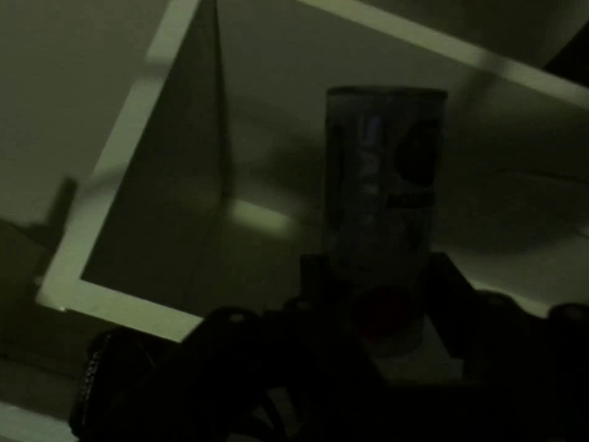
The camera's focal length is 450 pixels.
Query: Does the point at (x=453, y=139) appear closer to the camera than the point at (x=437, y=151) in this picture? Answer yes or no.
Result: No
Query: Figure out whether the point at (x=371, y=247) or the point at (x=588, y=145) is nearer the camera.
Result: The point at (x=371, y=247)
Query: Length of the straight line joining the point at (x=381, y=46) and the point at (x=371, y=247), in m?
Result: 0.157 m
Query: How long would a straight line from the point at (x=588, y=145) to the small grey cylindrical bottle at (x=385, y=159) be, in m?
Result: 0.211 m
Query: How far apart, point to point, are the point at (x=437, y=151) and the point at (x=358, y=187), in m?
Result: 0.030 m
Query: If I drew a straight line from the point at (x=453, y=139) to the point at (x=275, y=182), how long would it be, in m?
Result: 0.228 m
